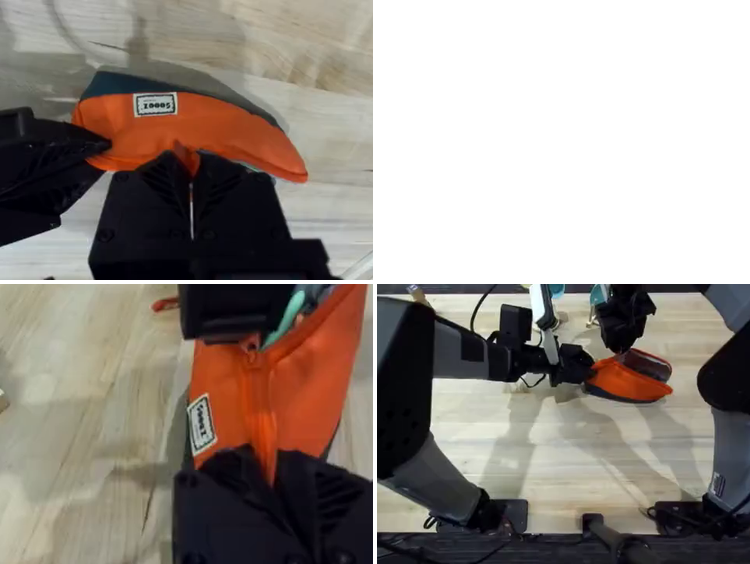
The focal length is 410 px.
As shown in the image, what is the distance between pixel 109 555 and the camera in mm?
245

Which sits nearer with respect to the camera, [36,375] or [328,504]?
[328,504]

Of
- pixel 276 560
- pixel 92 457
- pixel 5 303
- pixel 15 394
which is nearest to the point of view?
pixel 276 560

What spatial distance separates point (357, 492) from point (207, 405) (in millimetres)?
119

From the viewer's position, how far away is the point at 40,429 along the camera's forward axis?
0.971 ft

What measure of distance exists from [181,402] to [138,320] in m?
0.101

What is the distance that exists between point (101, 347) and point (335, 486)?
0.260 metres

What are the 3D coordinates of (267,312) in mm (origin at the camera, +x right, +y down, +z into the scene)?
(28, -39, 145)

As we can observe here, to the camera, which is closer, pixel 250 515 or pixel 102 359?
pixel 250 515

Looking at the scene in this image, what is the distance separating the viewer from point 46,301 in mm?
379

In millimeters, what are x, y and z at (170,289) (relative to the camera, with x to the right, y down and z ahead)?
(-15, -130, 393)

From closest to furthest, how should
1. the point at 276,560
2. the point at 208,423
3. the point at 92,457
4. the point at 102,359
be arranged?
the point at 276,560
the point at 208,423
the point at 92,457
the point at 102,359

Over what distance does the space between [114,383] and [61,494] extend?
0.101 meters

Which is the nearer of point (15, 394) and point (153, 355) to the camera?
point (15, 394)

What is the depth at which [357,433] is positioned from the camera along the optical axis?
30.3 centimetres

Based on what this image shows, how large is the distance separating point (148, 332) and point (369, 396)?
7.39 inches

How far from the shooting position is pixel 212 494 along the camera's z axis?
0.437 ft

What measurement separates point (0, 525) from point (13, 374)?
130 millimetres

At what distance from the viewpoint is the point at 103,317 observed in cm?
36.8

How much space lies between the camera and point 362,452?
0.963 ft

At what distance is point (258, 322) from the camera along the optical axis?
148 mm

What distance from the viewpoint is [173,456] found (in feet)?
0.939

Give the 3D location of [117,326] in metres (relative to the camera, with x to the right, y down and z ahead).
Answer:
(-0.062, -0.087, 0.361)
